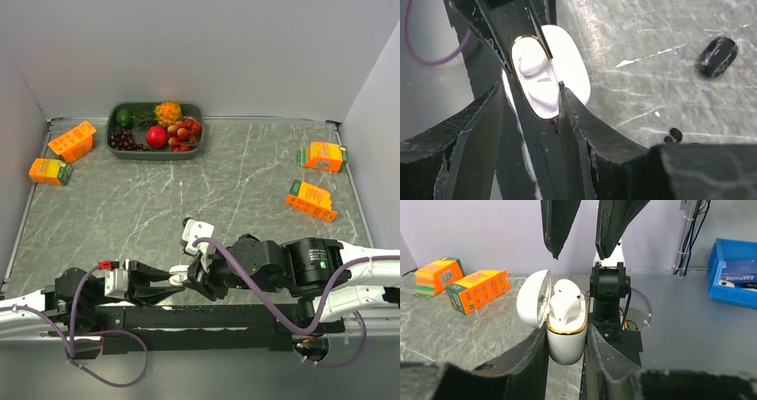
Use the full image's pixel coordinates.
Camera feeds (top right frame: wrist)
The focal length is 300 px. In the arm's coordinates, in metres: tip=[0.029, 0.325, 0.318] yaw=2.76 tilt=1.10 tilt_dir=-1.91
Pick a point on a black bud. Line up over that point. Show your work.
Black bud: pixel (716, 56)
Where the gripper would land: (535, 97)
Offset right in the picture ≈ 0.232 m
Offset up in the picture ≈ 0.078 m
Picture right, in the arm's axes = (cos(yaw), sin(yaw)) = (cos(2.76), sin(2.76)) = (-0.928, 0.372)
Picture up, in the arm's axes = (-sin(yaw), cos(yaw)) = (-0.372, -0.928)
Move = offset right × picture right + offset up × picture up = 0.232 × (-0.928, 0.372) + 0.078 × (-0.372, -0.928) = (-0.244, 0.014) m
New position = tip + move = (0.029, 0.325) + (-0.244, 0.014) = (-0.215, 0.339) m
Distance to move = √((-0.244)² + 0.014²) = 0.244 m
Lined up before moving (within 0.02 m)? 0.244 ≥ 0.02, so no
